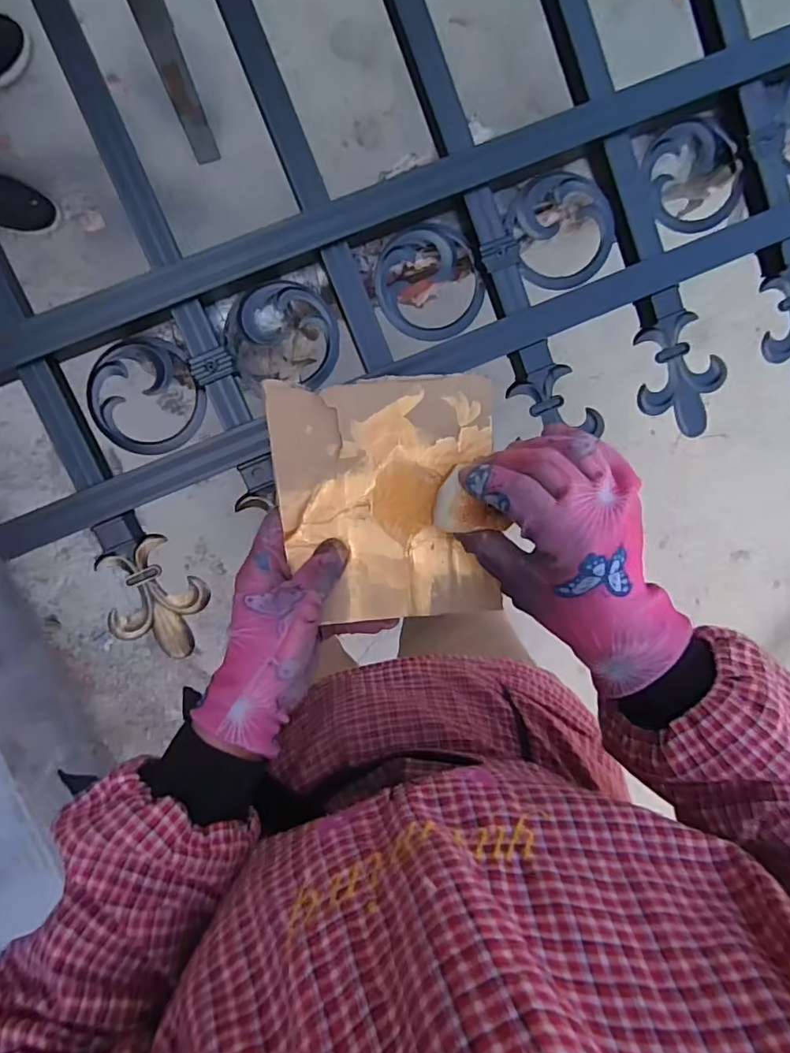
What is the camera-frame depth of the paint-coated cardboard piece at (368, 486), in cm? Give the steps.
Opposite edges: (379, 378), (379, 623)
Actual size across the line of sight ~ 15.7 cm
Size in the image = 623 - 378 = 245 px
Focal length ~ 550 px
Depth = focal length * actual size / size in the image = 550 * 15.7 / 245 = 35.2 cm
